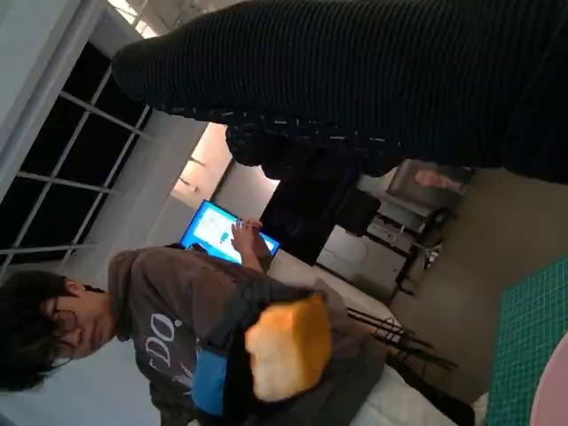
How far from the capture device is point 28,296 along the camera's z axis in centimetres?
64.1

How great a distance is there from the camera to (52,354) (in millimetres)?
633

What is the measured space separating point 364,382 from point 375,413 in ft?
0.168

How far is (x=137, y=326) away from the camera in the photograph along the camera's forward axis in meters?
0.749

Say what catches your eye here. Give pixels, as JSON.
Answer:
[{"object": "grey hoodie", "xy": [152, 311]}]

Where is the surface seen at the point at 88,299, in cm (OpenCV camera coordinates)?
(-39.6, 17.9, 72.3)

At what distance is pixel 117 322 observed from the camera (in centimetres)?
75.7

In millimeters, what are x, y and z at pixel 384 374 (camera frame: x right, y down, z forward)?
(193, 309, 674)

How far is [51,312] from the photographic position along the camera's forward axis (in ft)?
2.141

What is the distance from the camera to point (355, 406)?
2.024ft

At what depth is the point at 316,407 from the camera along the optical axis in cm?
60.0

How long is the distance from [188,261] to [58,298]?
250 millimetres

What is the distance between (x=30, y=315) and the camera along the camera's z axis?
62.6 cm
